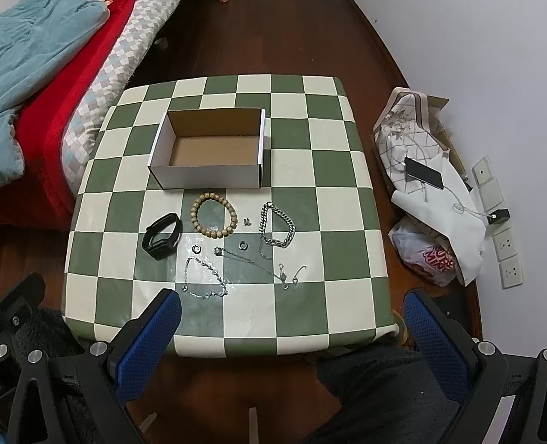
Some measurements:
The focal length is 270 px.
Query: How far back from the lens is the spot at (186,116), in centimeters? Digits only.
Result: 42.1
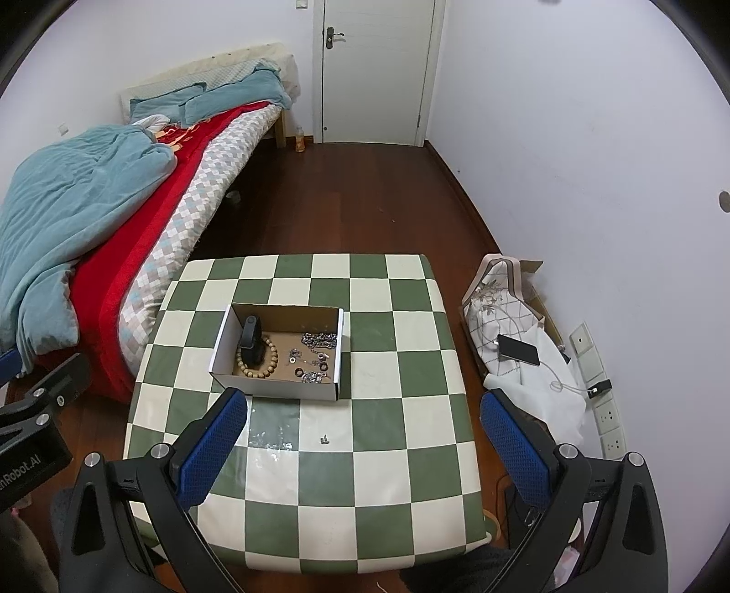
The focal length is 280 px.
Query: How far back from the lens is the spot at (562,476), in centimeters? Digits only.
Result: 5.4
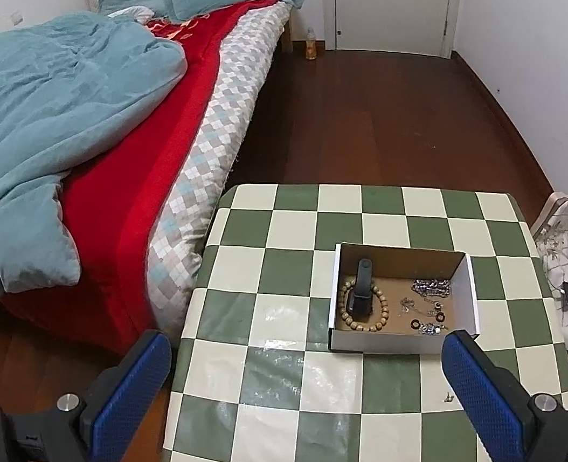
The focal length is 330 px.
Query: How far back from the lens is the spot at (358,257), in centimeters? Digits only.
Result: 42.3
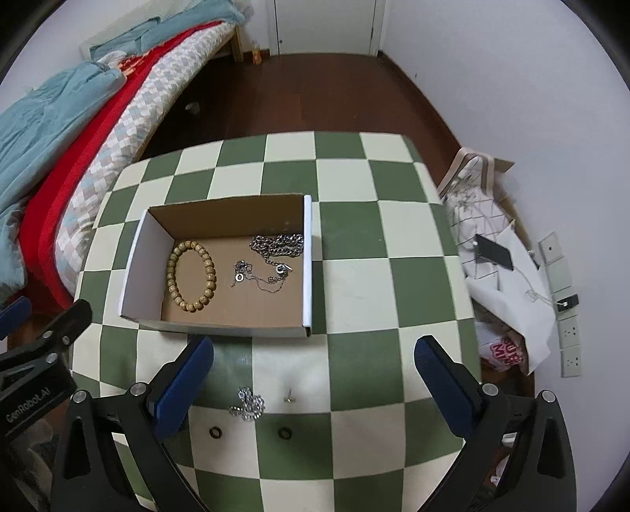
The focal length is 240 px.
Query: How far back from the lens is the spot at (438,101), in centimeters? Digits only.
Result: 94.2
